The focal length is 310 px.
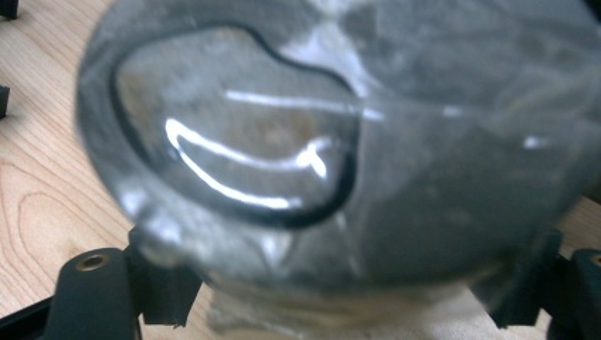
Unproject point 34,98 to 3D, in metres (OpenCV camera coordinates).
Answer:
(-0.152, -0.041, 0.175)

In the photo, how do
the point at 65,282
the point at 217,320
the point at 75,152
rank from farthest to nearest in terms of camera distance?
the point at 75,152
the point at 217,320
the point at 65,282

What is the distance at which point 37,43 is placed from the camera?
19.8 cm

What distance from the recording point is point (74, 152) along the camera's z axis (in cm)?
15.4

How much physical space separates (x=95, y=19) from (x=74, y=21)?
14 millimetres

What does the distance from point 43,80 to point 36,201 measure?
3.31 inches

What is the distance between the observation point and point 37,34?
7.96 inches

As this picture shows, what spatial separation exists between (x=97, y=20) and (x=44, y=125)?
0.085 meters

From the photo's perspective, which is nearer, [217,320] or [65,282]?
[65,282]

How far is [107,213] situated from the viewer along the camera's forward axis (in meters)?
0.136

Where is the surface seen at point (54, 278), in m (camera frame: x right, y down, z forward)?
(-0.100, 0.044, 0.124)

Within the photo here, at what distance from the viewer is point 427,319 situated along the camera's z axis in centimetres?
8.4

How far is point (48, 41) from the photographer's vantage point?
0.649 feet

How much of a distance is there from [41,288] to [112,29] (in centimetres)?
14.5

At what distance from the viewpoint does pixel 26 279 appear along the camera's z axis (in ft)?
0.410

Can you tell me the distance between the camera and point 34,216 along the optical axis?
139 mm

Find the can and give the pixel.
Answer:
[340, 149]

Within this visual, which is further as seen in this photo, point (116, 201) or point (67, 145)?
point (67, 145)
